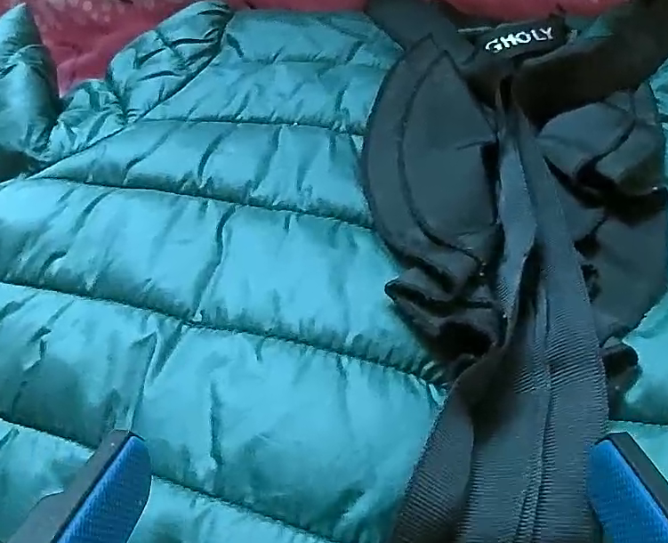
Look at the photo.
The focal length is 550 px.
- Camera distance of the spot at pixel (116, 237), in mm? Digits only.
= 181
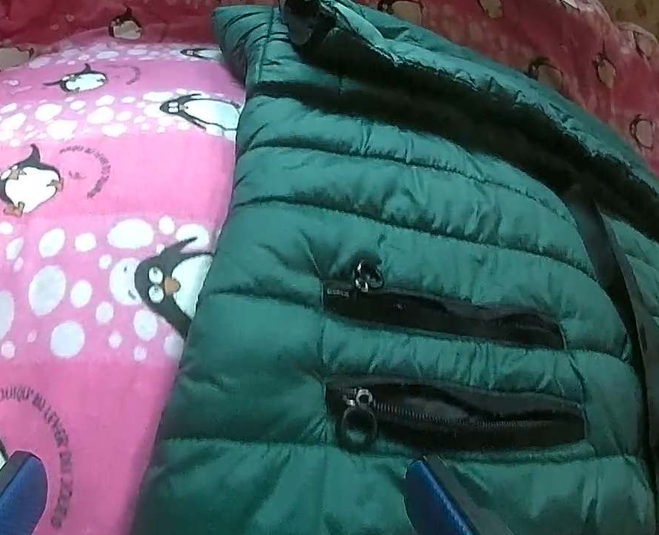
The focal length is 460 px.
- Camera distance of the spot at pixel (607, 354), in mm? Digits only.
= 188
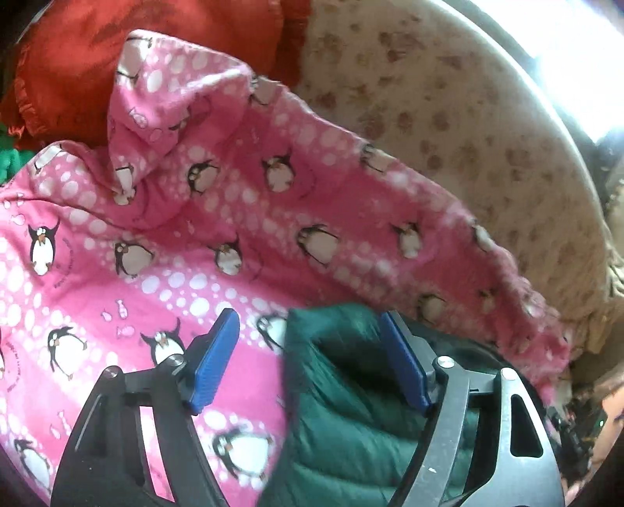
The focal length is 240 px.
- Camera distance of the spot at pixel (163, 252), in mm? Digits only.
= 243
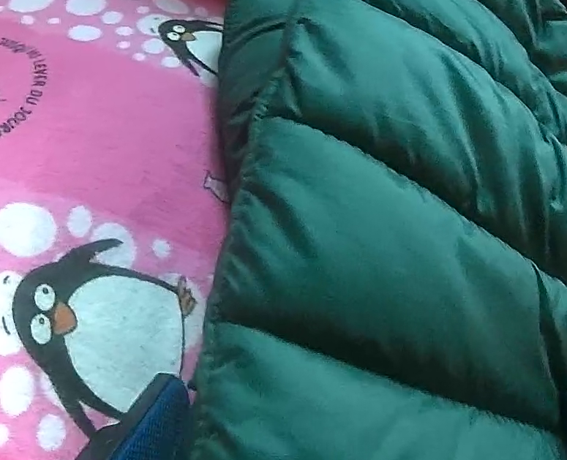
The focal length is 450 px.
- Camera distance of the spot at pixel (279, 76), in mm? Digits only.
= 92
